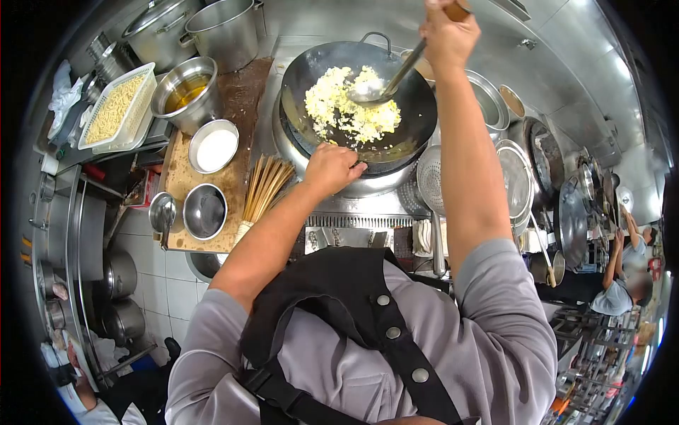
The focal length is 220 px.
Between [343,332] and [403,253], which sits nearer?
[343,332]

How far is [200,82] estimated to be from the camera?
484 mm

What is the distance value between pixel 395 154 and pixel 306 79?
13.14 inches

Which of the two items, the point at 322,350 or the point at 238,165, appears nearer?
the point at 322,350

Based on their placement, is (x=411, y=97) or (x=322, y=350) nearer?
(x=322, y=350)

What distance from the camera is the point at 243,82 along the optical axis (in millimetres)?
607

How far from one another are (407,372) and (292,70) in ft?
2.16

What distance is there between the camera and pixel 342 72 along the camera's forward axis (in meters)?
0.58

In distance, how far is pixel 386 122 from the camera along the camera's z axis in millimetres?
587

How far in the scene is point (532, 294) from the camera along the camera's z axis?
0.544 ft

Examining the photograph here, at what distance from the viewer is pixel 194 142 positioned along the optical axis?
19.78 inches

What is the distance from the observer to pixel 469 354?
14.1 centimetres

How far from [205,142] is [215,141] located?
0.135 ft

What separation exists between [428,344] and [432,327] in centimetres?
2.4

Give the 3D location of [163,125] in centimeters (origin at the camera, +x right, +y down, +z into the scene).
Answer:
(-60.1, -31.2, 47.2)

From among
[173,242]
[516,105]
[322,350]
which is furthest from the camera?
[516,105]

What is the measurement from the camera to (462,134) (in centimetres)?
23.7

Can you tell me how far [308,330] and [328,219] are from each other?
49.4 cm

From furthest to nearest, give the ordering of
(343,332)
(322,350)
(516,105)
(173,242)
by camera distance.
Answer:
(516,105) → (173,242) → (343,332) → (322,350)

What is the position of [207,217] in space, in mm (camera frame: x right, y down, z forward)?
(-377, -7, 503)

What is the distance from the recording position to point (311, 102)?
549 millimetres

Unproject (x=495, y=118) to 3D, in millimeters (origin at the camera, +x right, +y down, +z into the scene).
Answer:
(675, -463, 738)

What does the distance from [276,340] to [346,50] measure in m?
0.74
